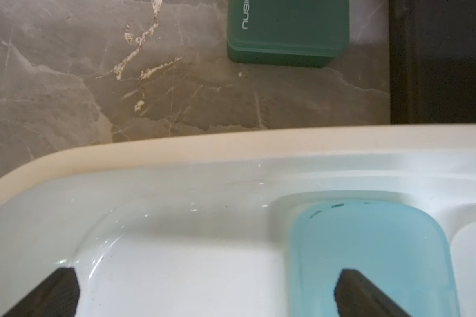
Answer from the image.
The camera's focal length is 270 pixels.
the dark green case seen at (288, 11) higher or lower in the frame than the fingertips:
Higher.
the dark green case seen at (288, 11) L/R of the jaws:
Right.
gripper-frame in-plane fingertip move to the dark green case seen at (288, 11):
50 millimetres right, 73 millimetres up.
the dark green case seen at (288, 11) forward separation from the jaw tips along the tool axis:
109 millimetres.
